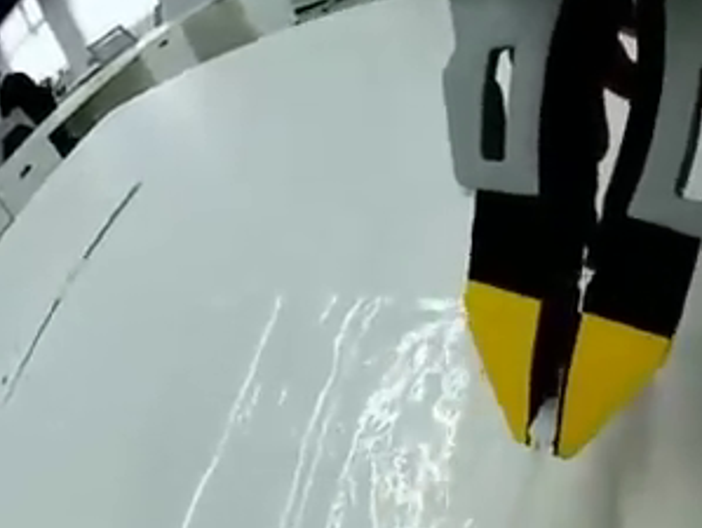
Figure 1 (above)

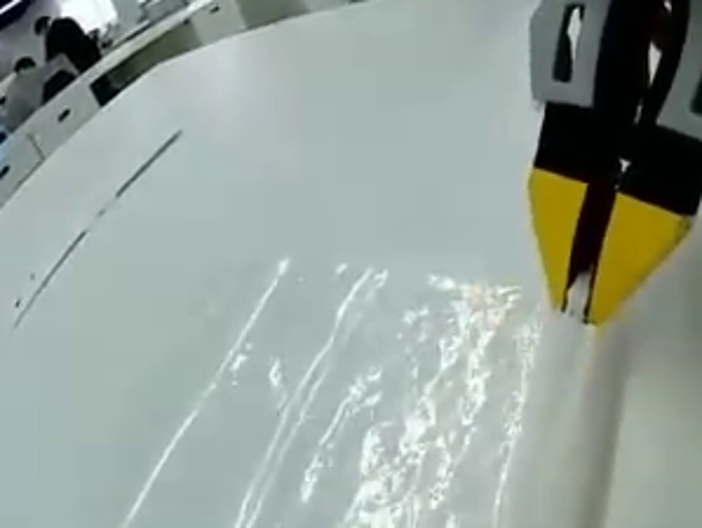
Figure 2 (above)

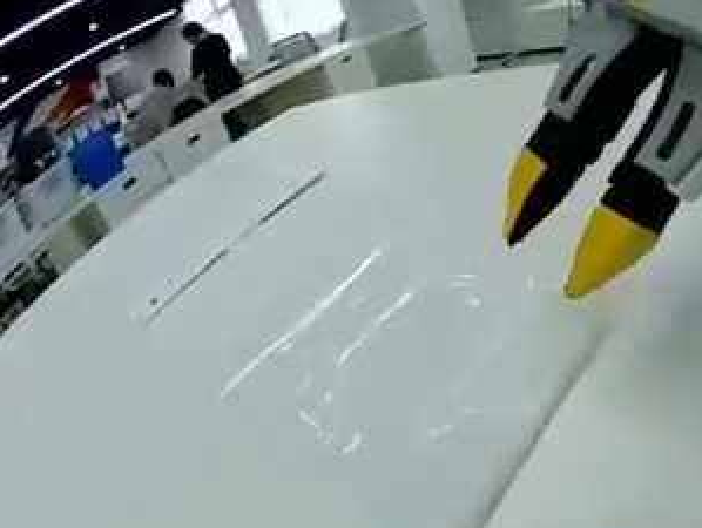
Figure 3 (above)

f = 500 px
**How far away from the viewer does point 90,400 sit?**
0.430 metres

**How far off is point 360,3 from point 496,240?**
4.674 metres

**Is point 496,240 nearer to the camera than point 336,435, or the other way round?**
point 336,435

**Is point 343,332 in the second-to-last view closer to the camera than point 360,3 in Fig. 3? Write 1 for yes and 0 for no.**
1

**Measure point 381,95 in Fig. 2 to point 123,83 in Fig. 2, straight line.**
2.949 metres

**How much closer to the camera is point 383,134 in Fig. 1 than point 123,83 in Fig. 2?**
2.378 metres

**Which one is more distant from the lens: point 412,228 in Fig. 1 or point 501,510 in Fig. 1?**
point 412,228 in Fig. 1

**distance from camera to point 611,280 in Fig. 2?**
0.139 metres

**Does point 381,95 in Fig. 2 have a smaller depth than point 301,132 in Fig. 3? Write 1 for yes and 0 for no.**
1

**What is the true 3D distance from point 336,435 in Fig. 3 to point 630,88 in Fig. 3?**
0.229 metres

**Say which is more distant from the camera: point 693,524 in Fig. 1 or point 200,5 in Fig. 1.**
point 200,5 in Fig. 1

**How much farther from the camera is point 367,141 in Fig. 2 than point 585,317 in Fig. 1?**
0.261 metres

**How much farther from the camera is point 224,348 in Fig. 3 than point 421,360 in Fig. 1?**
0.174 metres

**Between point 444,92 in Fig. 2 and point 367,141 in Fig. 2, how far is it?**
0.086 metres

